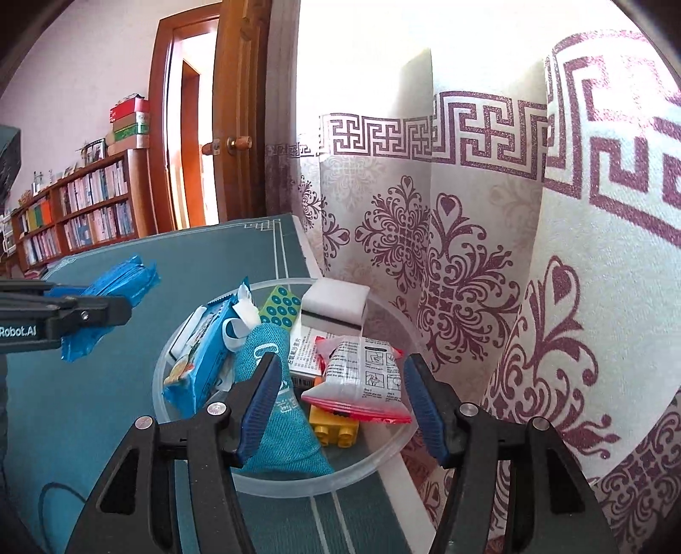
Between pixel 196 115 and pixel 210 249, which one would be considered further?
pixel 196 115

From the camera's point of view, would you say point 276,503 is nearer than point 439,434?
No

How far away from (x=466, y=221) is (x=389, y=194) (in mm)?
169

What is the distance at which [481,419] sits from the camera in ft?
0.218

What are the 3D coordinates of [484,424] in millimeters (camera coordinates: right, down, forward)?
(44, 42, 64)

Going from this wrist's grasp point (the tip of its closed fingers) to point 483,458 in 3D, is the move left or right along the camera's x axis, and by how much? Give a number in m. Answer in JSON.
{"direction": "right", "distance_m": 0.037}

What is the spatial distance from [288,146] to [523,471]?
111.5cm

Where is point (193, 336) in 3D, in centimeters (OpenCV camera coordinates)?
(-11.8, 3.8, 18.3)

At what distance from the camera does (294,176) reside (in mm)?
914

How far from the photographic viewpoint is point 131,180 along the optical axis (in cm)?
103.4

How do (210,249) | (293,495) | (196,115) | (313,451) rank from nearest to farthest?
1. (293,495)
2. (313,451)
3. (210,249)
4. (196,115)

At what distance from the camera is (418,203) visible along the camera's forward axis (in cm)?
27.0

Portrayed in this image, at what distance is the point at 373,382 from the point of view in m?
0.146

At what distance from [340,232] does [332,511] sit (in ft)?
0.891

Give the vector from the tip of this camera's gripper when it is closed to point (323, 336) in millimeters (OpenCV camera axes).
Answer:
(-15, 2, 80)

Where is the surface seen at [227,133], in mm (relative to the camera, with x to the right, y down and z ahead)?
(-380, -516, 703)

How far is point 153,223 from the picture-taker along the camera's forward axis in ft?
4.362

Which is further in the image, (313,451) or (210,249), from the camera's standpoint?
(210,249)

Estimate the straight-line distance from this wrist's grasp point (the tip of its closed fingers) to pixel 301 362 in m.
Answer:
0.061

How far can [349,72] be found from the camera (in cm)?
23.3

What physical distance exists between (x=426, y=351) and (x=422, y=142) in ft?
0.670

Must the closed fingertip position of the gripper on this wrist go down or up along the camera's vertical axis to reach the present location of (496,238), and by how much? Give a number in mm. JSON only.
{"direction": "up", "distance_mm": 68}

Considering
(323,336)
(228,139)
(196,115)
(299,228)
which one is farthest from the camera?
(196,115)

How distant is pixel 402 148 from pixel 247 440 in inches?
11.91

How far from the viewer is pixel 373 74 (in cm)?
23.3

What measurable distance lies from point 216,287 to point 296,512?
30.3 cm

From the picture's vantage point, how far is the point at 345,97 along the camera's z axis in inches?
9.20
